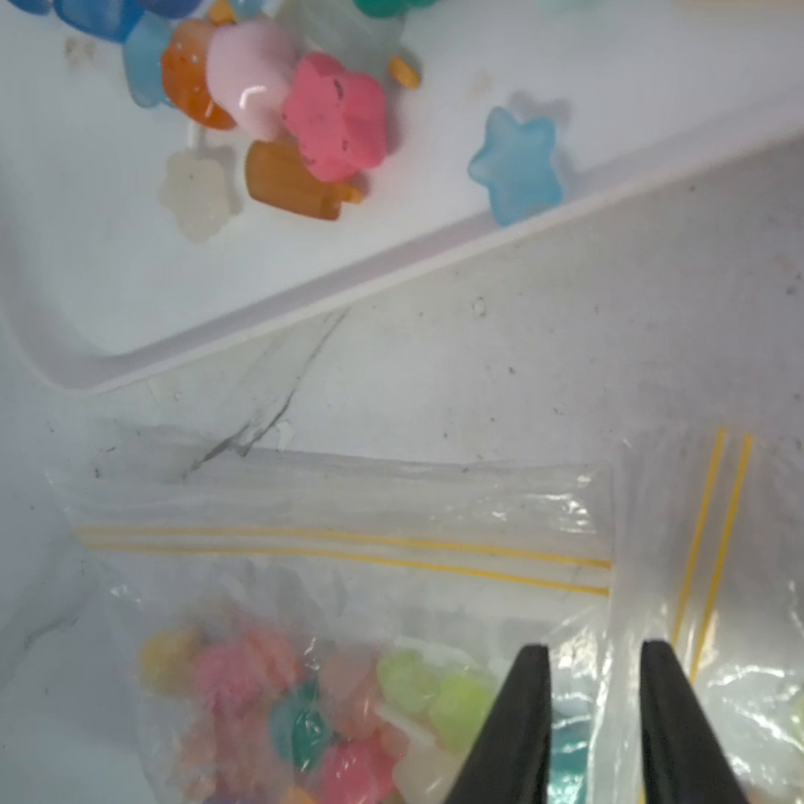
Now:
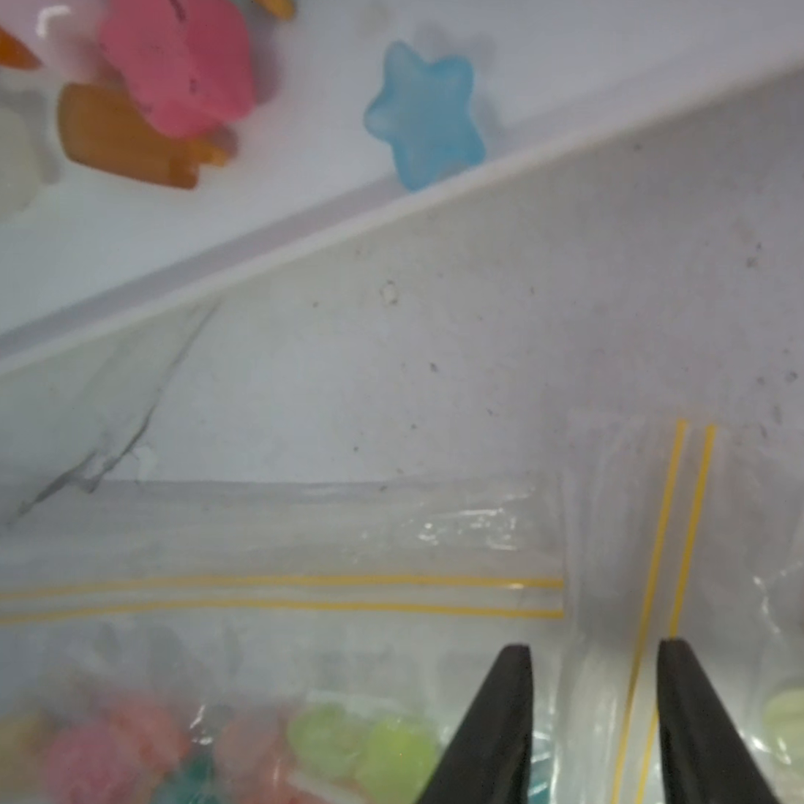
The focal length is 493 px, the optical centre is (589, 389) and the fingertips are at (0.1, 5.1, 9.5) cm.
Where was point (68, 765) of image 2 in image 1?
[214, 673]
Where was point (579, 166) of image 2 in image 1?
[639, 204]
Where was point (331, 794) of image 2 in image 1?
[408, 727]
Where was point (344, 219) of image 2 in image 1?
[448, 246]
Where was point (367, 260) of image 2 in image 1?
[463, 279]
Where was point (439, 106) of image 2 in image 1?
[527, 158]
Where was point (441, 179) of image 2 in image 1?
[526, 217]
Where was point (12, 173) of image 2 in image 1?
[212, 208]
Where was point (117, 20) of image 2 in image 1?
[296, 97]
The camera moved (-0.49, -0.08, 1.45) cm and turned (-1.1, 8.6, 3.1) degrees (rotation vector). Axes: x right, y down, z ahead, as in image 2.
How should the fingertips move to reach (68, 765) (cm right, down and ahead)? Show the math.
Match in image 1: (214, 673)
Lens distortion: small
Corrected for the turn = (214, 673) rotated by (1.1, -8.6, -3.1) degrees = (106, 723)
Parallax in y = 723 − 765 = -42 px
Pixels from centre = 723 − 389 = 334 px
Depth = (focal length × move down − pixels from centre × move ahead) ÷ parallax = (493 × (-0.08) − 334 × 1.45) ÷ (-42) = (-39.44 − 484.3) ÷ (-42) = -523.74 ÷ (-42) = 12.5 cm
Right of the camera ≈ -13.2 cm
Down from the camera ≈ 8.9 cm
From the fingertips = (right, down, depth) − fingertips = (-13.2, 8.9, 12.5) − (0.1, 5.1, 9.5) = (-13.3, 3.8, 3.0) cm
Would closing now pinch that exact spot? no
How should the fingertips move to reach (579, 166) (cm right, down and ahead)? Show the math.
Match in image 1: (639, 204)
Lens distortion: small
Corrected for the turn = (639, 204) rotated by (1.1, -8.6, -3.1) degrees = (555, 193)
Parallax in y = 193 − 166 = 27 px
Pixels from centre = 193 − 389 = -196 px
Depth = (focal length × move down − pixels from centre × move ahead) ÷ parallax = (493 × (-0.08) − (-196) × 1.45) ÷ 27 = (-39.44 − (-284.2)) ÷ 27 = 244.76 ÷ 27 = 9.1 cm
Right of the camera ≈ -0.2 cm
Down from the camera ≈ -3.8 cm
From the fingertips = (right, down, depth) − fingertips = (-0.2, -3.8, 9.1) − (0.1, 5.1, 9.5) = (-0.3, -8.9, -0.4) cm
Would closing now pinch that exact spot? no
